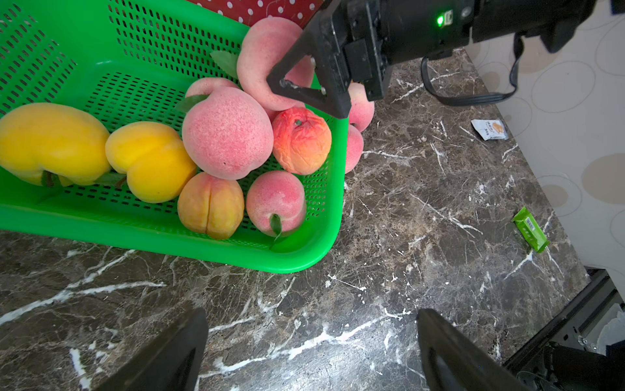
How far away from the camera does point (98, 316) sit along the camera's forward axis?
23.0cm

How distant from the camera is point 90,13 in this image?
0.257m

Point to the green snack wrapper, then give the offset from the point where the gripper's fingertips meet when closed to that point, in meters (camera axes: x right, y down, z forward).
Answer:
(529, 230), offset (0.460, 0.019, 0.361)

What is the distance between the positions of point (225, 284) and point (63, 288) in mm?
159

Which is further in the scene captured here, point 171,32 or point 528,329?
point 528,329

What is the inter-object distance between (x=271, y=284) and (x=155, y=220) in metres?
0.162

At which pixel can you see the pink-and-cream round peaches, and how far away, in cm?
(227,136), 18.8 cm

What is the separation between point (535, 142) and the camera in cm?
58.1

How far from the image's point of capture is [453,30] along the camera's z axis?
0.145 metres

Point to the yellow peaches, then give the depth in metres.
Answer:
(152,158), 0.217 metres

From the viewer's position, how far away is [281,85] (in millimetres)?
197

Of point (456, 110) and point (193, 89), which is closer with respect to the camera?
point (193, 89)

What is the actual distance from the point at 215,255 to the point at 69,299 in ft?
0.588

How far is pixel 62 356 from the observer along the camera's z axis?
0.214 m

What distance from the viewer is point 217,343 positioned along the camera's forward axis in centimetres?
25.4

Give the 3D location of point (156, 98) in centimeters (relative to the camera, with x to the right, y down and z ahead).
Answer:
(-21.7, -12.7, 30.9)

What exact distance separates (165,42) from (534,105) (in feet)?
2.710

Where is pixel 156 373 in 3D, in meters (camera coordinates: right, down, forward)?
(-0.046, 0.050, 0.065)

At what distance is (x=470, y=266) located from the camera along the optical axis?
0.402 meters

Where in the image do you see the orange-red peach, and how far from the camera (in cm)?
(301, 142), 23.9 cm

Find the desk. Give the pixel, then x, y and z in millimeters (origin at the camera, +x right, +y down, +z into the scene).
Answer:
(406,202), at (175, 13, 398)

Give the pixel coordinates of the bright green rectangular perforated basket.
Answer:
[101,220]
